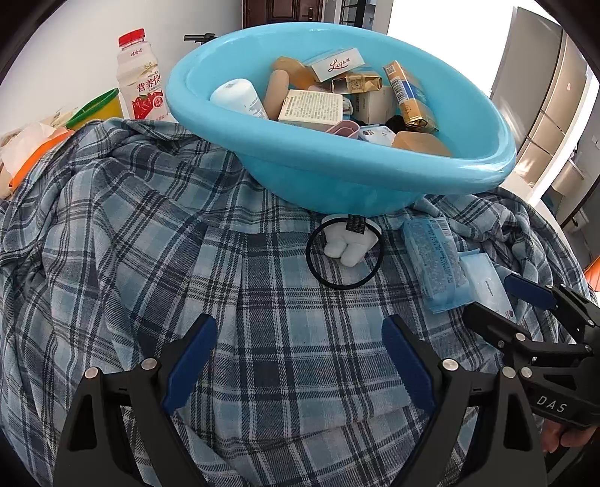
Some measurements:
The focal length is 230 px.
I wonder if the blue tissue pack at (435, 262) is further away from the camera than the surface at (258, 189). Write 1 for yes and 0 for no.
0
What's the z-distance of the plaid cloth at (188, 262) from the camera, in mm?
151 mm
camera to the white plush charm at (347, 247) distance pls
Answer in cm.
15.7 cm
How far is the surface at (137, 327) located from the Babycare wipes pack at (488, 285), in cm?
27.1 cm
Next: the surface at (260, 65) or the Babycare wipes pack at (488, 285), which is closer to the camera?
the Babycare wipes pack at (488, 285)
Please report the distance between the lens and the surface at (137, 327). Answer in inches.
4.8 in
